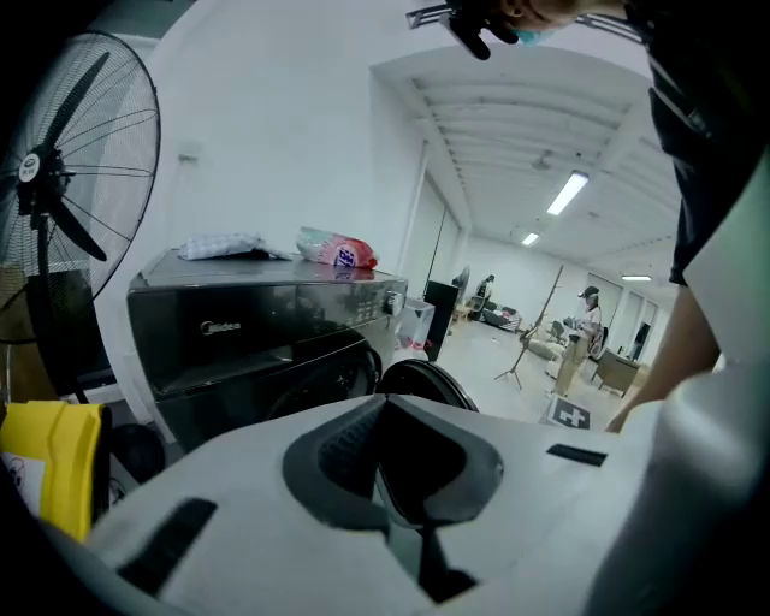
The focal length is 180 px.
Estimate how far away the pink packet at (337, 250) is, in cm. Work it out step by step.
Physical size ≈ 26.2 cm
Opposite edges: (296, 241), (377, 259)
Apparent size = √((377 - 296)² + (259 - 241)²) = 83 px
Depth = focal length × physical size / apparent size = 180 × 26.2 / 83 = 56.8 cm
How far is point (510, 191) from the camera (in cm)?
248.3
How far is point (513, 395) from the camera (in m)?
1.884
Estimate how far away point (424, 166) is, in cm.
181.9
